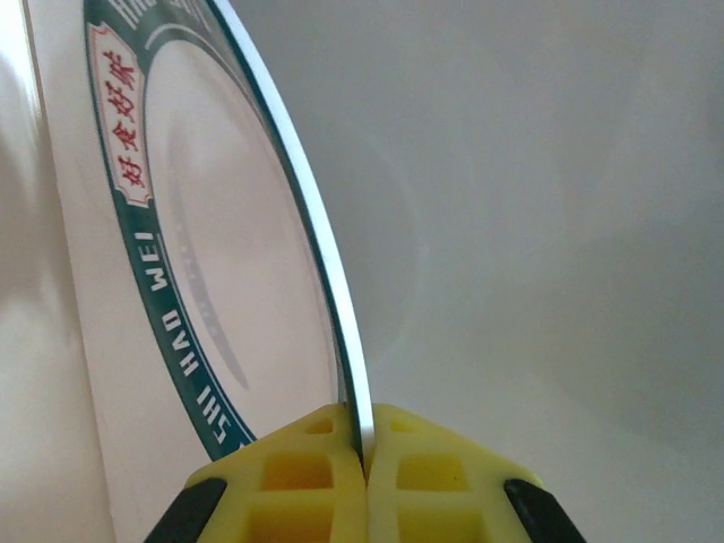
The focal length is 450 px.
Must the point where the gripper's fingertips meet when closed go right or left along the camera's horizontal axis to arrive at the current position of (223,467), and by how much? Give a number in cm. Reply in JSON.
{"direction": "left", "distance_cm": 2.2}

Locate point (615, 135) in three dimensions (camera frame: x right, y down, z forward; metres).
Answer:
(0.043, -0.023, 0.075)

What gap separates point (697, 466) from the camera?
0.262ft

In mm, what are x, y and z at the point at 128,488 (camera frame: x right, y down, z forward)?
(-187, 175, 356)

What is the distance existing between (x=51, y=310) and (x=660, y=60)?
37.7 cm

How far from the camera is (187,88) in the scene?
146 mm

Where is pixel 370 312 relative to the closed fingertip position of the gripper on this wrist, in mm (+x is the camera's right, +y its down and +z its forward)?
(2, -22, 31)

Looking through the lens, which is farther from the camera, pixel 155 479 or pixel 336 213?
pixel 155 479

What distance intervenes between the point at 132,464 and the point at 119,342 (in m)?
0.113

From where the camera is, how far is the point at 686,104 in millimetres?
67

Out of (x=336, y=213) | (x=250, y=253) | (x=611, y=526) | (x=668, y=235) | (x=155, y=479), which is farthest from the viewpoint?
(x=155, y=479)

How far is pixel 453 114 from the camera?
0.305ft

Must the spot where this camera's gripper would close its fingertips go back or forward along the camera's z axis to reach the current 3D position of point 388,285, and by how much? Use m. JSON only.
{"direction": "forward", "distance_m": 0.024}

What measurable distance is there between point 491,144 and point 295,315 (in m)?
0.085

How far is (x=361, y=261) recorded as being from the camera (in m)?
0.122

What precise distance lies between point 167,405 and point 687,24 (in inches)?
10.53

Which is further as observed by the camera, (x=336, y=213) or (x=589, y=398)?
(x=336, y=213)

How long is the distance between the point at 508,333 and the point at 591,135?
1.72 inches

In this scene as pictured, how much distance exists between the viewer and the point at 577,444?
0.094 meters

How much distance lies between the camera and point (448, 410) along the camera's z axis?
0.378 feet

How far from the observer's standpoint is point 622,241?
78 millimetres

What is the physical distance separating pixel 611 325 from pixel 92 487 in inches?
18.76

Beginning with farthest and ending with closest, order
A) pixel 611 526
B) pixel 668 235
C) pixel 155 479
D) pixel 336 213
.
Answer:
1. pixel 155 479
2. pixel 336 213
3. pixel 611 526
4. pixel 668 235

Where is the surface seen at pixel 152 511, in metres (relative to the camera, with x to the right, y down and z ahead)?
(-0.154, 0.179, 0.327)

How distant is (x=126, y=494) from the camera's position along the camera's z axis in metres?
0.366

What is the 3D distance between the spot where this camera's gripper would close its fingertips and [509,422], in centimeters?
3.5
